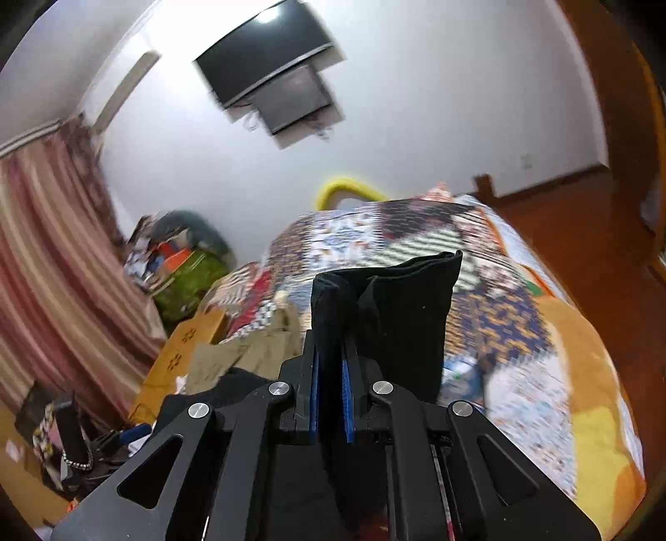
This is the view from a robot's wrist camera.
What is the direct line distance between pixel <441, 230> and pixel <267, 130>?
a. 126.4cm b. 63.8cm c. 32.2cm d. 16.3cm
a.

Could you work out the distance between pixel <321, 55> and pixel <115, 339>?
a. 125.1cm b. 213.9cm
b.

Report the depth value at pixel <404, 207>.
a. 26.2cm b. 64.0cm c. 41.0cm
b.

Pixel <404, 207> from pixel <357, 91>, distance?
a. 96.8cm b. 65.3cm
a.

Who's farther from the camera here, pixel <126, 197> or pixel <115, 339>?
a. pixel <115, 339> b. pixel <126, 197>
b.

